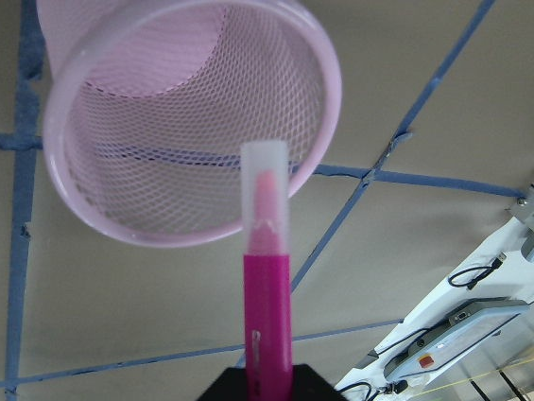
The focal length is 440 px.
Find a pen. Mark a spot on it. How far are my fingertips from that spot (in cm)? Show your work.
Where the fingertips would meet: pixel (265, 385), depth ≈ 16.0 cm
Pen: pixel (267, 274), depth ≈ 12.9 cm
Ahead = object depth − fingertip depth = 12.9 − 16.0 = -3.1 cm
Right of the fingertips ≈ -0.2 cm
Down from the fingertips ≈ -4.4 cm
Total distance = √(ahead² + right² + down²) = √((-3.1)² + (-0.2)² + (-4.4)²) = 5.4 cm
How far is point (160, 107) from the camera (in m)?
0.213
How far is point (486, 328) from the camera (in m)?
0.952
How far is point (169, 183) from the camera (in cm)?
17.8
